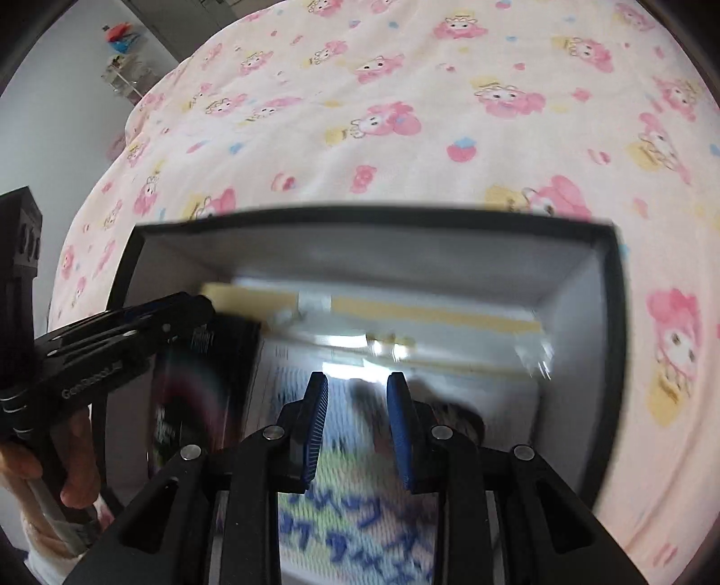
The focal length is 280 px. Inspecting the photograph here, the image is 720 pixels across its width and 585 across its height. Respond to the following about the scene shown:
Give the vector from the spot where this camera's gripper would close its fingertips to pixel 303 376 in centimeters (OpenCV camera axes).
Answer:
(-3.2, 0.4, 3.0)

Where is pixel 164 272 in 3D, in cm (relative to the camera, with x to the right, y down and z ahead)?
(-16.6, -3.1, 19.8)

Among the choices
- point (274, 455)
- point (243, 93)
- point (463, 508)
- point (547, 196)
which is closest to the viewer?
point (463, 508)

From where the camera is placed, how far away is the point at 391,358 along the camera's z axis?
148mm

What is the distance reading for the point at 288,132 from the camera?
0.864 ft

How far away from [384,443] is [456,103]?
320mm

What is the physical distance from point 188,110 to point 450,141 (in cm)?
60.3

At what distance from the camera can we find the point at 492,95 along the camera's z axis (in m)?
0.213

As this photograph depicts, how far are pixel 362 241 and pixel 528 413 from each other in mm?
123

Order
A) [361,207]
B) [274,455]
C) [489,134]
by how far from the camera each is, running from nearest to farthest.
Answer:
[274,455]
[361,207]
[489,134]

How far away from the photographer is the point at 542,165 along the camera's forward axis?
0.173 metres

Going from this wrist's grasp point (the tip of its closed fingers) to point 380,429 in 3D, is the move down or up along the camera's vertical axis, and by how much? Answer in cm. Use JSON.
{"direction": "down", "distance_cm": 2.7}

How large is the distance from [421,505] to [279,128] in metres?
0.374

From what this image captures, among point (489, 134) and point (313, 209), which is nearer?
point (313, 209)

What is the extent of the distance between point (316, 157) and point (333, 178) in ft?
0.130

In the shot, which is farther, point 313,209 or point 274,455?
point 313,209

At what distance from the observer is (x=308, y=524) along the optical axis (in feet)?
0.434

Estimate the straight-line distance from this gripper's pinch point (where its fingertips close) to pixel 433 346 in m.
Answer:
0.047

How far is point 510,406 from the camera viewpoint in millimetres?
120

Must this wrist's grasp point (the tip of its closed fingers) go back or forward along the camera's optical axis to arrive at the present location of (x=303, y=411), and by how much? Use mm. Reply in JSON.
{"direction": "back", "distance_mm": 38}

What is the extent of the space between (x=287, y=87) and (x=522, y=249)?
458 millimetres

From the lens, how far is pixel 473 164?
0.199 meters

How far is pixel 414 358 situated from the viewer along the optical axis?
144 millimetres

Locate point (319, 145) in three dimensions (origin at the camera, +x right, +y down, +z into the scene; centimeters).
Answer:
(-3.8, -16.9, 25.1)

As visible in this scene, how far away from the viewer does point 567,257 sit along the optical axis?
9.0 centimetres

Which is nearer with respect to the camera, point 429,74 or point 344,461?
point 344,461

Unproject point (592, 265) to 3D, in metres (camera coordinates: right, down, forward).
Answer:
(0.098, -0.018, 0.083)
